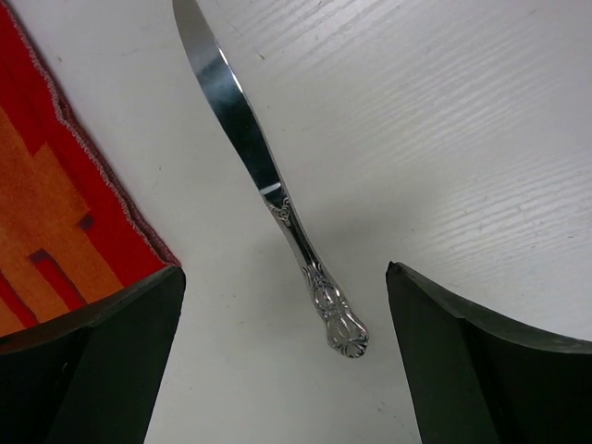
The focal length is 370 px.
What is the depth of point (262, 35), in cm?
18.1
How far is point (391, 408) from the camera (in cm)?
24.0
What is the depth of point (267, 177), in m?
0.203
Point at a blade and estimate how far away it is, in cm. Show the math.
Position in the image: (218, 82)
Endpoints: (208, 102), (240, 86)
Size in pixels = √((240 - 208)² + (102 - 86)²) = 36 px
Actual size ≈ 2.0 cm
Distance = focal length · actual size / size in pixels = 370 · 2.0 / 36 = 20.6 cm
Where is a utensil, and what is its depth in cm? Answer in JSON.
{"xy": [227, 99], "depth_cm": 19.5}
